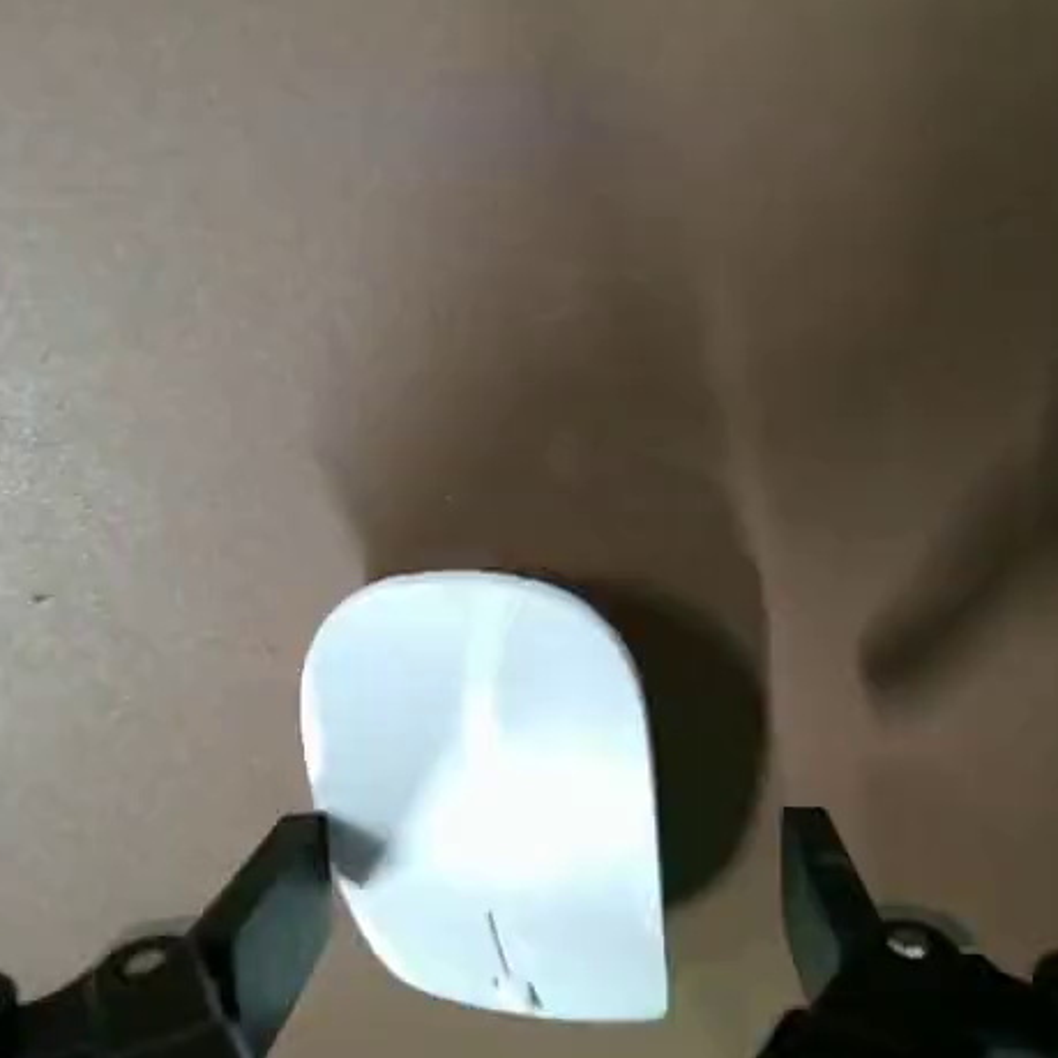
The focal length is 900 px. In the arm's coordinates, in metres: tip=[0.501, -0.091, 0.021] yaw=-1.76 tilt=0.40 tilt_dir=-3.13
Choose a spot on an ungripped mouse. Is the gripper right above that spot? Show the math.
Ungripped mouse: pixel (485, 752)
Where the gripper would land: (562, 828)
Error right in the image: about -0.012 m
Error up in the image: about 0.023 m
Image right, in the arm's axes = (cos(yaw), sin(yaw)) = (cos(-1.76), sin(-1.76)) = (-0.188, -0.982)
Image up, in the arm's axes = (-sin(yaw), cos(yaw)) = (0.982, -0.188)
Move = error right * image right + error up * image up = -0.012 * (-0.188, -0.982) + 0.023 * (0.982, -0.188) = (0.025, 0.007) m
Goal = tip + move = (0.501, -0.091) + (0.025, 0.007) = (0.526, -0.084) m
Distance to move = sqrt(0.025^2 + 0.007^2) = 0.026 m
Lined up (within 0.02 m)? 0.026 >= 0.02, so no
